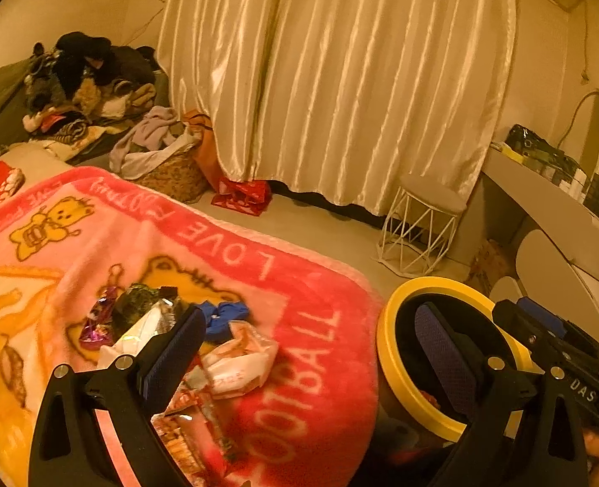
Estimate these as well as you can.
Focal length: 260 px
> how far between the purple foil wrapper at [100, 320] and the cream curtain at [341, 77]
1.355 meters
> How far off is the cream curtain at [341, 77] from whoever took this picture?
1.103 meters
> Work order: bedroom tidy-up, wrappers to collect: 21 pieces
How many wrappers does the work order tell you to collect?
21 pieces
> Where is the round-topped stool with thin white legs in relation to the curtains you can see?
The stool is on the floor in front of the curtains, near their right side.
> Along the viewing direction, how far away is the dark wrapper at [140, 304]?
0.253 meters
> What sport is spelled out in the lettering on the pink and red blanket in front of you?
Football
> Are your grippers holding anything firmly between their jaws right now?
No, the jaws are open and don't appear to be gripping anything.
